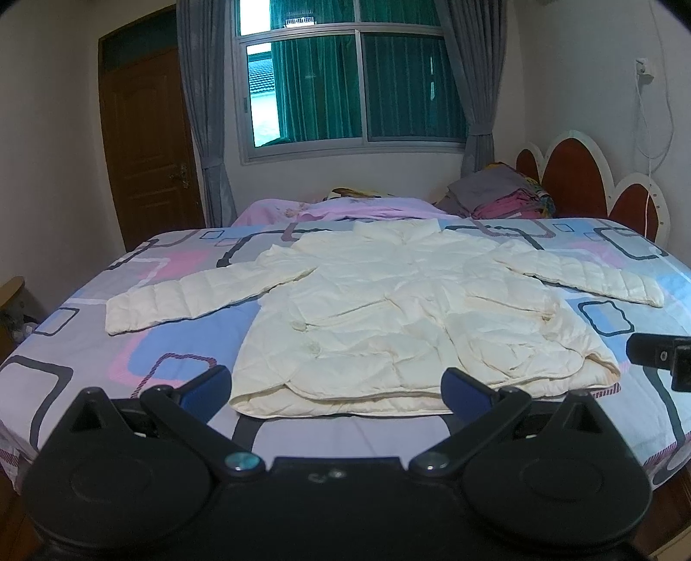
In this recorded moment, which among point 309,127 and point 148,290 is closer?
point 148,290

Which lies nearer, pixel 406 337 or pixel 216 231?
pixel 406 337

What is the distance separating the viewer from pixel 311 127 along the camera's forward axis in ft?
6.623

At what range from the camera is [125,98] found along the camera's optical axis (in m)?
1.672

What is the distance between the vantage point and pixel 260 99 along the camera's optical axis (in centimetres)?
191.6

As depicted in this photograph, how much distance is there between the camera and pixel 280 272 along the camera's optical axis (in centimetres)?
60.8

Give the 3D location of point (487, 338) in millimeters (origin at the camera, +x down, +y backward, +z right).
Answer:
(59, -373, 183)

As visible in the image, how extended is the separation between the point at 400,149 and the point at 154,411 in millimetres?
2254

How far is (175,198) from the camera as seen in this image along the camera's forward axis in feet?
6.834

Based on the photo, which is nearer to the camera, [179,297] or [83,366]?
[83,366]

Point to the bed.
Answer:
(639,414)

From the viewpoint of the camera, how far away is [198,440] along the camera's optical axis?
65mm

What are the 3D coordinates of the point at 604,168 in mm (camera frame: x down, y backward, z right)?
(-604, -1086, 1285)

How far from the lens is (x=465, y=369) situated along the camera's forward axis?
340mm

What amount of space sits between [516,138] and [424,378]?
230.1cm

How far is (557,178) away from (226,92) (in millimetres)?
2222

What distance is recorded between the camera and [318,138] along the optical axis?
6.735 ft
